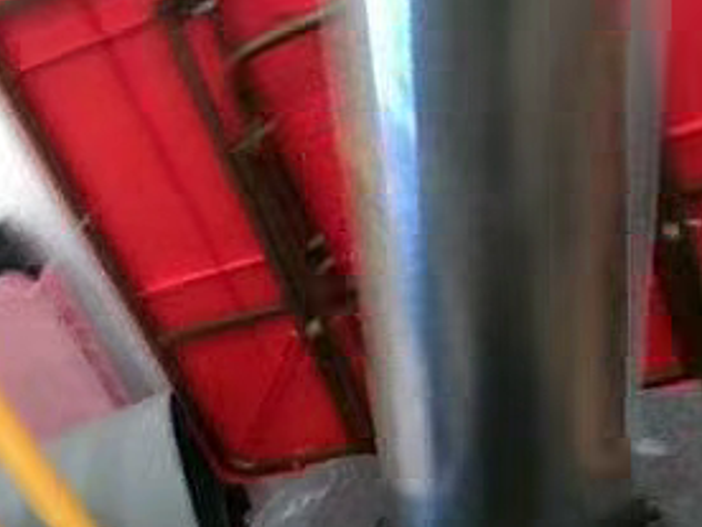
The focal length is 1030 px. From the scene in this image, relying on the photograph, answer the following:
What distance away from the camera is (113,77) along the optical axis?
1110 mm

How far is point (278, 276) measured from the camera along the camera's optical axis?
3.651ft

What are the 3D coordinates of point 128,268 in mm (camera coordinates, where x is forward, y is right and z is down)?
(1225, -260, 7)

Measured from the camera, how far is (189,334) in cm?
125.1

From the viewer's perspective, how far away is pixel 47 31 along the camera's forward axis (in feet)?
3.599

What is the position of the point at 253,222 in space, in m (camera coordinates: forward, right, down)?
(1.087, -0.101, -0.041)

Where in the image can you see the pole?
(489,217)

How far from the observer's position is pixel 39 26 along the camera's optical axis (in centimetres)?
109.7

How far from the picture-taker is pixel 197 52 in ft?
3.404

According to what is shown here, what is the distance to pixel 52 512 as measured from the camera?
3.496ft

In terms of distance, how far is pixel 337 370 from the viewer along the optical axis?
1.160 m
